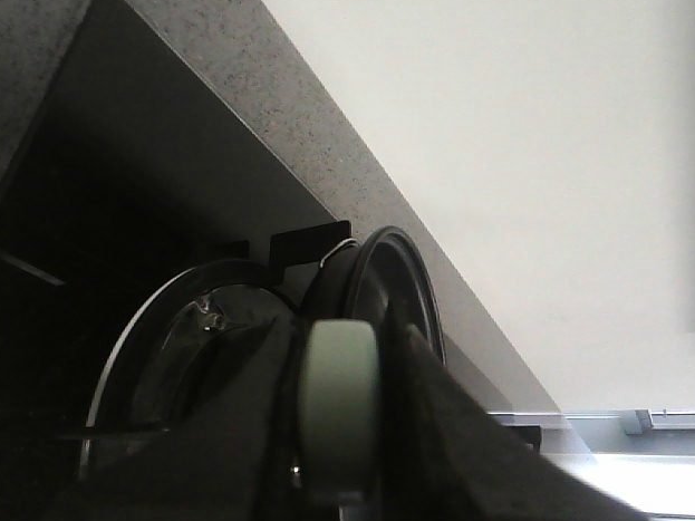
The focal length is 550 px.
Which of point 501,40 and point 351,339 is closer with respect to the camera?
point 351,339

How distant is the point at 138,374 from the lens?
0.219m

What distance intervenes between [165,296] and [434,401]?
0.584 ft

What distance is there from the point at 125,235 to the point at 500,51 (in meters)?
0.280

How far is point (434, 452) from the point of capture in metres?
0.076

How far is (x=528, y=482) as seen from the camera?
0.214 feet

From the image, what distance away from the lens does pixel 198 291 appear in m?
0.257

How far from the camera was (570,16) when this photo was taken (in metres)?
0.347

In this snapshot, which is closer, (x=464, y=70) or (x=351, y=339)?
(x=351, y=339)

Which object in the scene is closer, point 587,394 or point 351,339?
point 351,339

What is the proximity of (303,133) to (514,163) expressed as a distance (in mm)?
203

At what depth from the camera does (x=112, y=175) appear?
0.238 meters

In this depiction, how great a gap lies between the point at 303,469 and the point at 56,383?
0.476 ft

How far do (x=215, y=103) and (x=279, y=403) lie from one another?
0.253 m

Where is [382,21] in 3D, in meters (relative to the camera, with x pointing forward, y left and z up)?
(0.369, -0.024, 0.164)

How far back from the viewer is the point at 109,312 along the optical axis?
0.746ft

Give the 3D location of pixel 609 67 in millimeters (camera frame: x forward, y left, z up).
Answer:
(379, -183, 135)

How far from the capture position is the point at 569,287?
0.686m

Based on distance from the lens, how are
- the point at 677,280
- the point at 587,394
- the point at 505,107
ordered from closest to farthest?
the point at 505,107
the point at 677,280
the point at 587,394

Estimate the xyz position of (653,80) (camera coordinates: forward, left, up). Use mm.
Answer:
(385, -217, 128)

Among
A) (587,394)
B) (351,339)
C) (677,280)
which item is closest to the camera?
(351,339)

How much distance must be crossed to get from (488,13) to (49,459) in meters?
0.340

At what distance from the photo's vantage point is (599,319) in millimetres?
761
